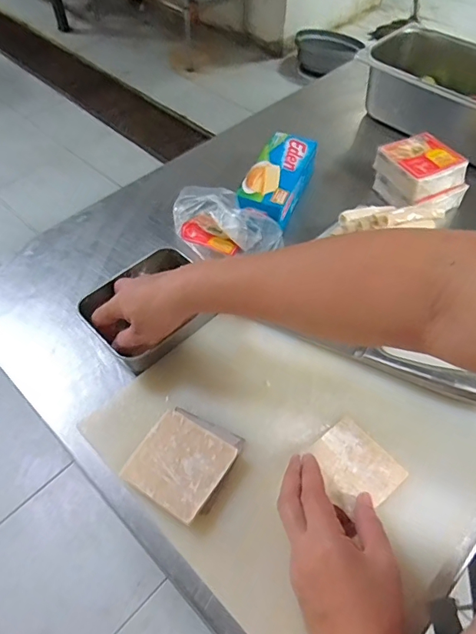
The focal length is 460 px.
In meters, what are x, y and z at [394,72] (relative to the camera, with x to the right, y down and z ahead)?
(0.236, -0.369, 0.698)

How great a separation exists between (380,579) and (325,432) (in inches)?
5.50

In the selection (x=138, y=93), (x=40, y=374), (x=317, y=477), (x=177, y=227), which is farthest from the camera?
(x=138, y=93)

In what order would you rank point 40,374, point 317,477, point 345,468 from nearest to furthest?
point 317,477
point 345,468
point 40,374

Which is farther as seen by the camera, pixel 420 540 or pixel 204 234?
pixel 204 234

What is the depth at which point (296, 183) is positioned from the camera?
0.617 m

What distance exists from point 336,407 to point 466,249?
0.741 feet

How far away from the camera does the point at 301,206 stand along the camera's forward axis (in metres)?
0.650

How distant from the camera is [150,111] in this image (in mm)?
2544

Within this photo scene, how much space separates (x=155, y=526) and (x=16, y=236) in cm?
189.1

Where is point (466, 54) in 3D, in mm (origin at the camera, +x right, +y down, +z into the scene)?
(383, -441, 775)

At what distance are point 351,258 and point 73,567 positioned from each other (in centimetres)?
122.3

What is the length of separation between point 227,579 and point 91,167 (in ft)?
7.224

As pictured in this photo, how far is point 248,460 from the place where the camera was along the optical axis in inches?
16.53

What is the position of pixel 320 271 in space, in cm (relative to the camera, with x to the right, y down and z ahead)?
(5.7, -3.1, 31.9)

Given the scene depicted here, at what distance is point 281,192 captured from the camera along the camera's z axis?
0.591 metres

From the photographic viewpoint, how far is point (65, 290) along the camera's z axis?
1.827 feet

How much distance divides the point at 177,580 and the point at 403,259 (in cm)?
30.9

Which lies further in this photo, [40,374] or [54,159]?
[54,159]

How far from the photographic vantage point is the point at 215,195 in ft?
1.889

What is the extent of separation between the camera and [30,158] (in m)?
2.239

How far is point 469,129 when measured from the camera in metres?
0.693
